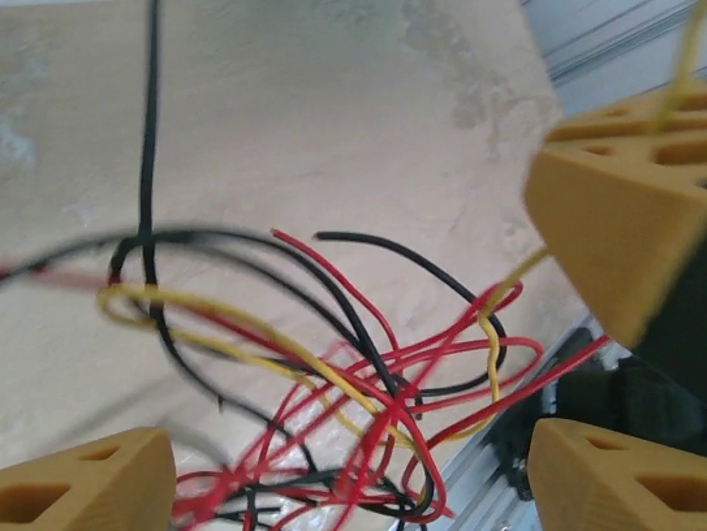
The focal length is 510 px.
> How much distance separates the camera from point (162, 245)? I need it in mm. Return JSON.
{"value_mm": 275}
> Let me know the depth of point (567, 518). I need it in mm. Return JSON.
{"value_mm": 81}
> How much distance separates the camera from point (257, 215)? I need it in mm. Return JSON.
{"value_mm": 321}
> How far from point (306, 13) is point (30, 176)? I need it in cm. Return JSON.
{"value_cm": 23.4}
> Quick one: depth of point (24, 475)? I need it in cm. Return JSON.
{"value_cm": 7.2}
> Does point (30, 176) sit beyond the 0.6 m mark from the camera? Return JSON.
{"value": false}
